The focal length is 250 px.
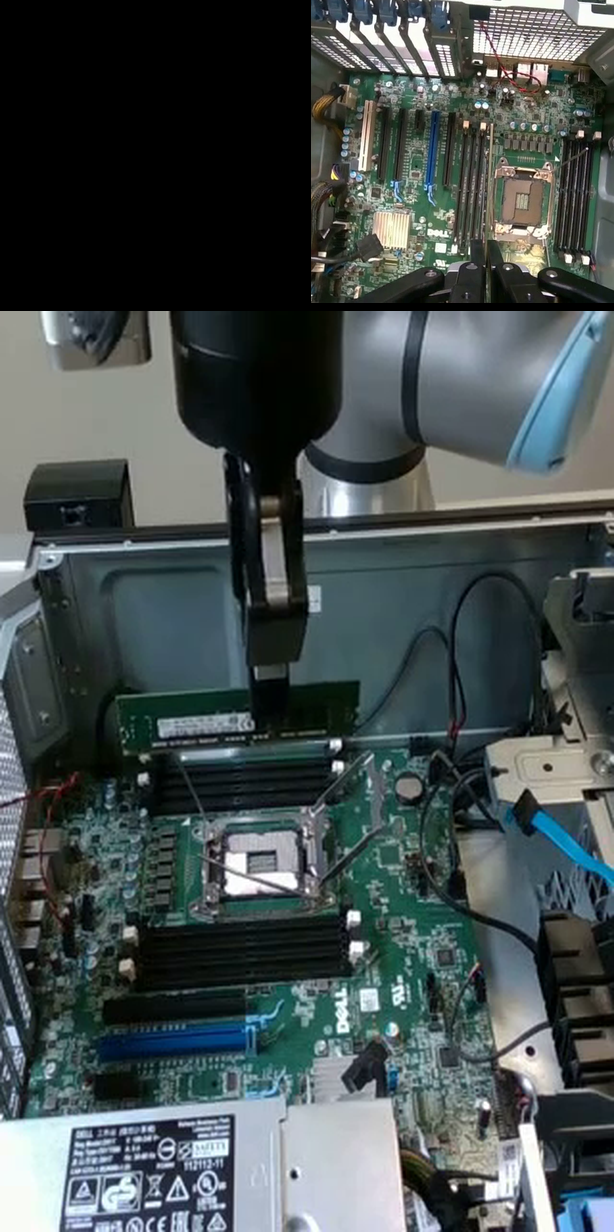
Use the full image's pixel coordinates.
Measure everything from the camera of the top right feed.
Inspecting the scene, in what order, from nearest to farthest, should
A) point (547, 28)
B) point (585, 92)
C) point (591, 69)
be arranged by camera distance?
point (547, 28) < point (591, 69) < point (585, 92)

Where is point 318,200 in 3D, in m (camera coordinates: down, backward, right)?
(0.047, -0.234, -0.136)

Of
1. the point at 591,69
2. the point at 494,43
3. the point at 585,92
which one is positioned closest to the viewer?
the point at 494,43

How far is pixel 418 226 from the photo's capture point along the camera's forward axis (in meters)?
0.311

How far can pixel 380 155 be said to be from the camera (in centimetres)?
30.6

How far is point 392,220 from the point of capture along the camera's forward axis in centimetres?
30.5

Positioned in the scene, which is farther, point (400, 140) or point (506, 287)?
point (400, 140)

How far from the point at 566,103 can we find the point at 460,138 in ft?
0.457

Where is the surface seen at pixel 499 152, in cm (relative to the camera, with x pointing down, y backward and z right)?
(0.0, -31.0, 4.6)

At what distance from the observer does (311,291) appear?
0.854ft

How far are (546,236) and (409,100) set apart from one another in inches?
9.48

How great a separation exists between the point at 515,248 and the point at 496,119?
16.3cm

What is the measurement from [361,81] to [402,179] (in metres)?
0.136

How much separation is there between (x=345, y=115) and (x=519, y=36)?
0.750ft

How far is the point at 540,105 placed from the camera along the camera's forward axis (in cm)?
31.0

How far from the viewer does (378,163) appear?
30.6 centimetres

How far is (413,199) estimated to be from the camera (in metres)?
0.312

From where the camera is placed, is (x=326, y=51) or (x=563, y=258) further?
(x=563, y=258)

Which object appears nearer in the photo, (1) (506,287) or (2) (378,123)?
(1) (506,287)

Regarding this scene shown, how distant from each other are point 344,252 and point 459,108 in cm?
23.1

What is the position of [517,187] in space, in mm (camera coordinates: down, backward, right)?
(44, -307, 68)

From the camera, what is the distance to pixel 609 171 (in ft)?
0.955

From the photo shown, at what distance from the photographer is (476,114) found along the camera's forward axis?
1.025 feet
